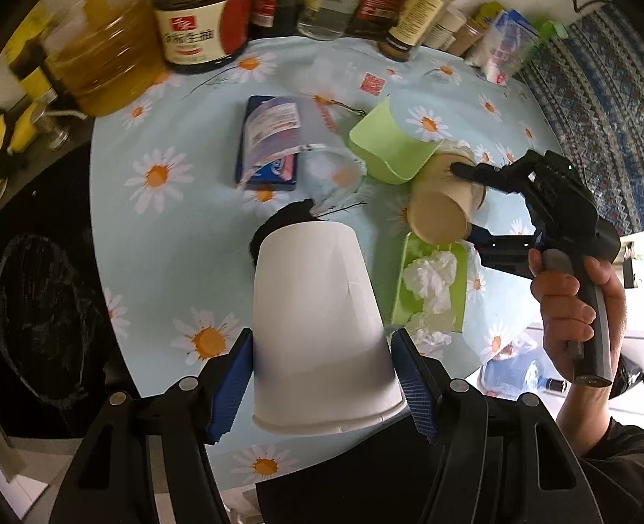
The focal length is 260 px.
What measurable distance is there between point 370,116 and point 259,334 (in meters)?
0.216

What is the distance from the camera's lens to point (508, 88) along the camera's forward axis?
36.0 centimetres

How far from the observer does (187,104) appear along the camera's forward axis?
202mm

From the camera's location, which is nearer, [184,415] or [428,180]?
[184,415]

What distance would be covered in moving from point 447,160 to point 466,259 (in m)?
0.096

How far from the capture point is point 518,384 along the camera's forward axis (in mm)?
1042

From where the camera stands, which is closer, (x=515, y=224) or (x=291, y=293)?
(x=291, y=293)

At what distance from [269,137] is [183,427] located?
6.09 inches

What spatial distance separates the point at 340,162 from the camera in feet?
0.775

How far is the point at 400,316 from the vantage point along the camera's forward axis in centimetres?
23.5

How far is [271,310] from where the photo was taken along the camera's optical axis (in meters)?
0.107

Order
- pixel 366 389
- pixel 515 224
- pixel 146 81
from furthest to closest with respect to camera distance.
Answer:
pixel 515 224, pixel 146 81, pixel 366 389

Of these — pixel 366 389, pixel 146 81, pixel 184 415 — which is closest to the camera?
pixel 184 415

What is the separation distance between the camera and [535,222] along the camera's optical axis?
0.706 feet

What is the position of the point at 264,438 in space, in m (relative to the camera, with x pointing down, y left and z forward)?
(0.161, 0.054, 0.194)

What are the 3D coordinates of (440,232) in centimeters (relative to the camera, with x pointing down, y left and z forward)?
(-2.5, -9.7, 19.8)

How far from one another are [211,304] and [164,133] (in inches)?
6.69

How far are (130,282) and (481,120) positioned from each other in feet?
1.607

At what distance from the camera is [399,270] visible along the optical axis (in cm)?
23.4

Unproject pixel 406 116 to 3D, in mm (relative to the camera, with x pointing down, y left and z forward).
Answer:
(-173, -99, 264)

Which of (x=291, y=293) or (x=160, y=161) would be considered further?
(x=160, y=161)

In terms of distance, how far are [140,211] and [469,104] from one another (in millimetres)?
453

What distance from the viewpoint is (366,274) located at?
0.123 m
